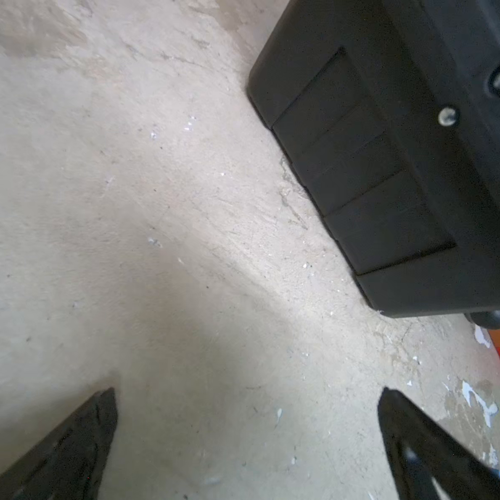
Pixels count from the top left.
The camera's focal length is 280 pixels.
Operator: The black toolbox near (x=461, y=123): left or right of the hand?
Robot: right
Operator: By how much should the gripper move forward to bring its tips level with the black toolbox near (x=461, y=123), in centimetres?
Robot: 5.6
